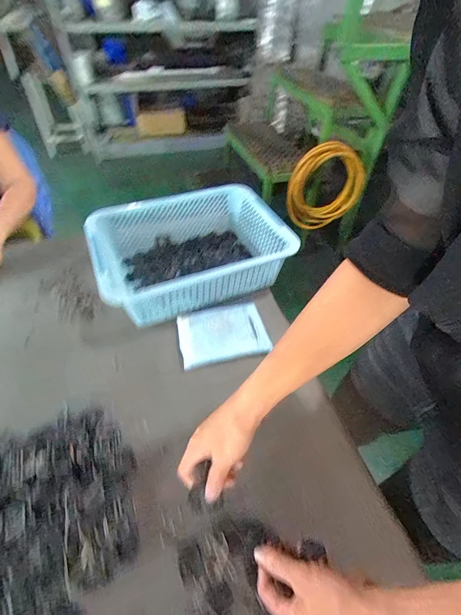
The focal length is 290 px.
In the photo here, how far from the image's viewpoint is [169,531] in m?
0.378

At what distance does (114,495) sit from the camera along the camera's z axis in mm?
392

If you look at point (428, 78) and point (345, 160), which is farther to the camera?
point (345, 160)

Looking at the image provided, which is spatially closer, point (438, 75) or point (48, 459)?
point (438, 75)

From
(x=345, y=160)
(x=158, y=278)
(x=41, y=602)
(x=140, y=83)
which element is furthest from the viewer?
(x=140, y=83)

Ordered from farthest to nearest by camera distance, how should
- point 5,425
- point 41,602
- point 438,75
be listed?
point 5,425
point 41,602
point 438,75

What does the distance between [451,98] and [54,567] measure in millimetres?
571

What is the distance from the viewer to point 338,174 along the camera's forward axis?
56.74 inches

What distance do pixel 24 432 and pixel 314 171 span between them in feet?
4.678

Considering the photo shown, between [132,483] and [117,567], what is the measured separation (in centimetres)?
8.6

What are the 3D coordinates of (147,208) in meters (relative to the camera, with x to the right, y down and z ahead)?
(-0.197, -0.234, 0.693)

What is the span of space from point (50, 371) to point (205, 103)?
2609 mm

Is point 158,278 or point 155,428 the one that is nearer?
point 155,428

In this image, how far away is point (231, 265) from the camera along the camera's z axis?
1.791ft

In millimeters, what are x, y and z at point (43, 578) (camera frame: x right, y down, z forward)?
(-215, 310, 337)

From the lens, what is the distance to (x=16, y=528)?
359 mm

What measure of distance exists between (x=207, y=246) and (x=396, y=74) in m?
1.301

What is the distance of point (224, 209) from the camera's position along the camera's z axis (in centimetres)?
77.6

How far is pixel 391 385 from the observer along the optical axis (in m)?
0.462

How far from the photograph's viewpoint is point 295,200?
146.2 centimetres

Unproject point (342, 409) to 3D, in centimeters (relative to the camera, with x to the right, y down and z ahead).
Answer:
(18.6, 17.0, 49.0)

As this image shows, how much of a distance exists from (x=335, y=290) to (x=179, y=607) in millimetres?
395

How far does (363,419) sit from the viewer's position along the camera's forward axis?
0.475 meters
